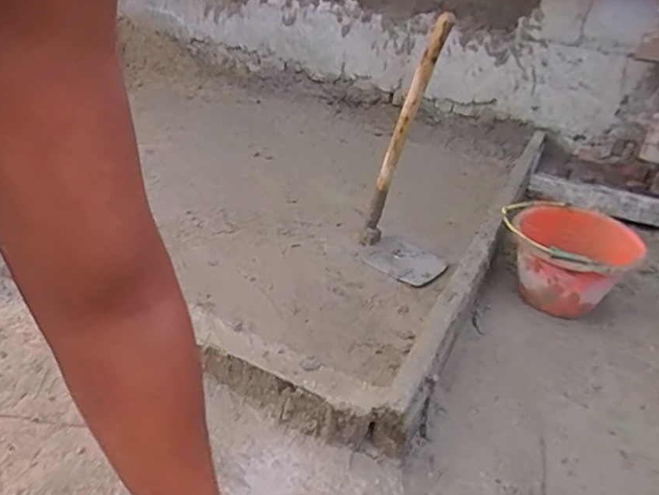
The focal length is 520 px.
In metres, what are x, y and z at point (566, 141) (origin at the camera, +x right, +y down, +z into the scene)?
(1.061, -0.476, 2.354)

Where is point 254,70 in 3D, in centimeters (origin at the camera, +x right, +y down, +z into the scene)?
(-38.8, -91.4, 264.0)

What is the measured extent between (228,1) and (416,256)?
1.875 meters

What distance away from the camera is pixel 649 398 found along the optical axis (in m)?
1.136

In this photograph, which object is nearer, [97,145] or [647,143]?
[97,145]

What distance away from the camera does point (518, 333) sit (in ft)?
4.043

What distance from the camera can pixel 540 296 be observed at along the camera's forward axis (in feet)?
4.318

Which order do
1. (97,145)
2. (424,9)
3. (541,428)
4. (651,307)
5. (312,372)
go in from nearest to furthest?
(97,145), (312,372), (541,428), (651,307), (424,9)

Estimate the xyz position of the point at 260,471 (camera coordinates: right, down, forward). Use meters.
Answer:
(-0.116, 0.372, 0.859)

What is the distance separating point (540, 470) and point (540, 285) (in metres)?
0.486

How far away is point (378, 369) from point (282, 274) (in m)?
0.405

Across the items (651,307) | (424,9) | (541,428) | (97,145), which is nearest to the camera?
(97,145)

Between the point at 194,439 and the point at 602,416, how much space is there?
3.142ft

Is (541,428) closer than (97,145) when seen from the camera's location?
No

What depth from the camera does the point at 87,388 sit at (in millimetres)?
345

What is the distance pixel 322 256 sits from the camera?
1453 mm

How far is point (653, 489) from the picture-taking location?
0.949 m

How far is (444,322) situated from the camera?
1.011 m

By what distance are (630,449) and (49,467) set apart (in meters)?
1.052

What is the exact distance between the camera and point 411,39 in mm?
2188

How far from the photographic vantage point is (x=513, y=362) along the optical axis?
1141 mm

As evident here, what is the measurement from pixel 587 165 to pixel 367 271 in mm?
1528

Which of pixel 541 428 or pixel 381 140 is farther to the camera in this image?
pixel 381 140
